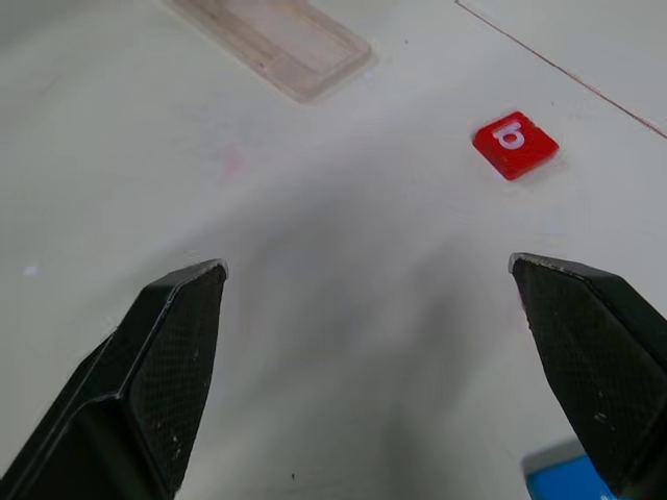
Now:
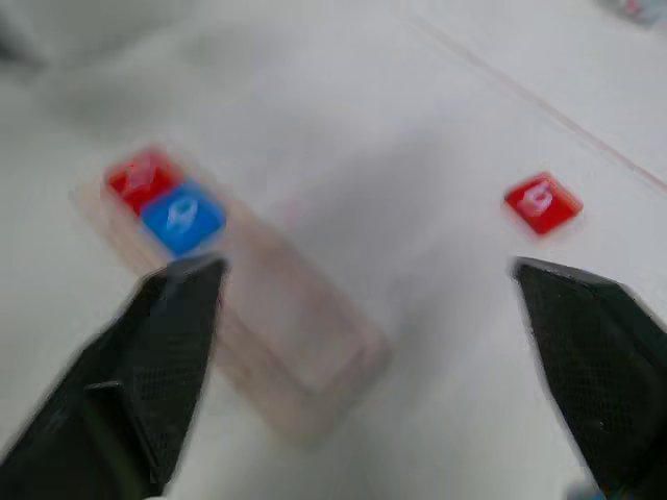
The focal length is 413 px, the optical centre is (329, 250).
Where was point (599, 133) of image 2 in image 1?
[582, 73]
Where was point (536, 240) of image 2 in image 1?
[506, 183]
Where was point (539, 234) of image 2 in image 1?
[509, 177]
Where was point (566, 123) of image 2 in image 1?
[545, 62]
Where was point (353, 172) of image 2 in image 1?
[301, 113]
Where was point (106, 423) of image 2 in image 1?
on the gripper
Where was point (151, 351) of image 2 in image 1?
on the gripper
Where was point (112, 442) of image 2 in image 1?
on the gripper
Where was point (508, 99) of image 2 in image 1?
[481, 38]
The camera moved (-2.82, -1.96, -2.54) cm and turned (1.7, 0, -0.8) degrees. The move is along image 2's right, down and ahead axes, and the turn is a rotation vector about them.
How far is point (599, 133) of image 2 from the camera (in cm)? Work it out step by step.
Match in image 1: (582, 73)
Lens distortion: small
Corrected for the turn = (582, 73) rotated by (-1.7, 0, 0.8) degrees = (581, 91)
Disparity in y = 91 - 133 = -42 px
Pixels from centre = 91 - 250 = -159 px
Depth = (focal length * move down - pixels from centre * move ahead) / disparity = (413 * (-1.96) - (-159) * (-2.54)) / (-42) = (-809.48 - 403.86) / (-42) = -1213.34 / (-42) = 28.9 cm
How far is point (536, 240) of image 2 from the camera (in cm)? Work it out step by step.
Match in image 1: (506, 183)
Lens distortion: small
Corrected for the turn = (506, 183) rotated by (-1.7, 0, 0.8) degrees = (506, 198)
Disparity in y = 198 - 240 = -42 px
Pixels from centre = 198 - 250 = -52 px
Depth = (focal length * move down - pixels from centre * move ahead) / disparity = (413 * (-1.96) - (-52) * (-2.54)) / (-42) = (-809.48 - 132.08) / (-42) = -941.56 / (-42) = 22.4 cm
